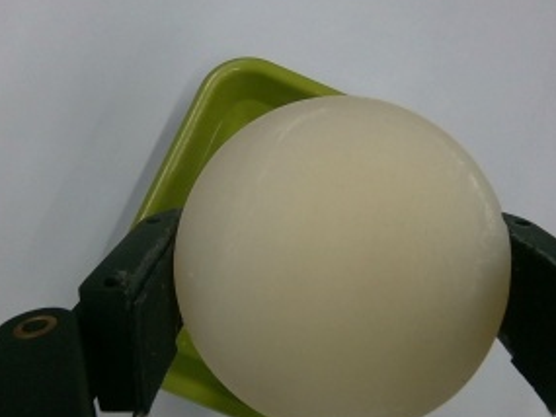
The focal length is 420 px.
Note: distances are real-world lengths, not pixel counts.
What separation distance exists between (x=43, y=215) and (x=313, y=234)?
0.159m

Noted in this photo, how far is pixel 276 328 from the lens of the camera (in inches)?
2.99

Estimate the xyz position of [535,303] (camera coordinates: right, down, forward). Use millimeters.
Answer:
(48, 17, 76)

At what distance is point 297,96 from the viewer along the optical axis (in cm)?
17.6

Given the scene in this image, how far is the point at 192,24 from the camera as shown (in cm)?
21.1

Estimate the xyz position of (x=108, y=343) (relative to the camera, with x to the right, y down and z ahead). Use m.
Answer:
(-0.027, 0.022, 0.069)

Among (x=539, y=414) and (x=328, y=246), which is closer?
(x=328, y=246)

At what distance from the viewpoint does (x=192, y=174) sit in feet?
0.575

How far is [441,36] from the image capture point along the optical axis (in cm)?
22.3

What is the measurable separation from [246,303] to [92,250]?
0.135 metres

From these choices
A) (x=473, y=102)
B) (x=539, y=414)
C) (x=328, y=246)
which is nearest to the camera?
(x=328, y=246)

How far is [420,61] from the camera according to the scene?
0.219 metres

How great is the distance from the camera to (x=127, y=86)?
203 mm

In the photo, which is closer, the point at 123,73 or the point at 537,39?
the point at 123,73

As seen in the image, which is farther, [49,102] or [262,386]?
[49,102]

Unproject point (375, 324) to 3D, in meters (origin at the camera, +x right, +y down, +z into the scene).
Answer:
(0.017, 0.021, 0.074)

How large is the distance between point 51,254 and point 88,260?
1.6 cm

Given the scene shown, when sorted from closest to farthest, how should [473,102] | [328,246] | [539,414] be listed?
[328,246] < [539,414] < [473,102]

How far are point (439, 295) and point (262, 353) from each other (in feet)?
0.110

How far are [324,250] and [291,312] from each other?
1.3cm

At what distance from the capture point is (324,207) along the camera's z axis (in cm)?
7.4

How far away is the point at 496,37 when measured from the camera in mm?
225

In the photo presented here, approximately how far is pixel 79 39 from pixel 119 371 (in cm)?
18.6
